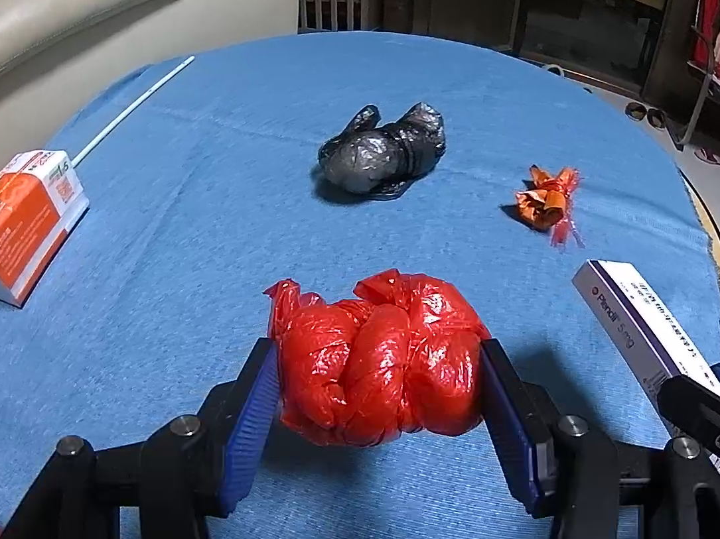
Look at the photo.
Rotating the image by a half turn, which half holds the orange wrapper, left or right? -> Left
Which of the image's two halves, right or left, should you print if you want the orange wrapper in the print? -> Right
